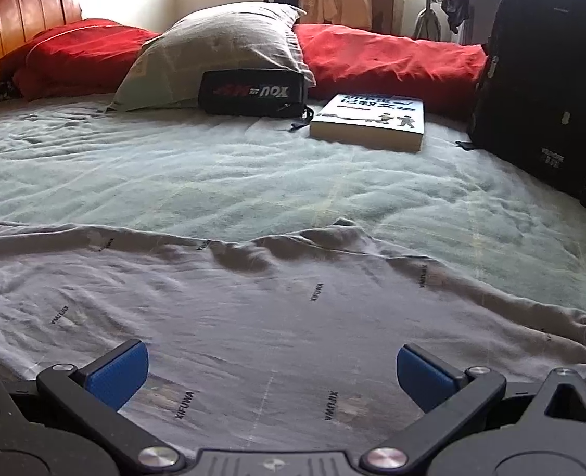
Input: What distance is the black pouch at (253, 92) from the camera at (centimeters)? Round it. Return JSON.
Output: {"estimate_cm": 70}
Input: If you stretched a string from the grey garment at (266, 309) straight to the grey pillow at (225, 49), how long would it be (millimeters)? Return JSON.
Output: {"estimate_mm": 668}
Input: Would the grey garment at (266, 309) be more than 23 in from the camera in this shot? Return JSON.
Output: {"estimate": false}
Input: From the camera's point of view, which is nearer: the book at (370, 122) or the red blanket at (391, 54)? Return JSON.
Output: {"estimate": "book"}
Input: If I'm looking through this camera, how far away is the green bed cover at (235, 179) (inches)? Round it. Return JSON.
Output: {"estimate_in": 17}
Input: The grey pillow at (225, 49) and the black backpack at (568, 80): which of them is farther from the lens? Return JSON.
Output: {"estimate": "grey pillow"}
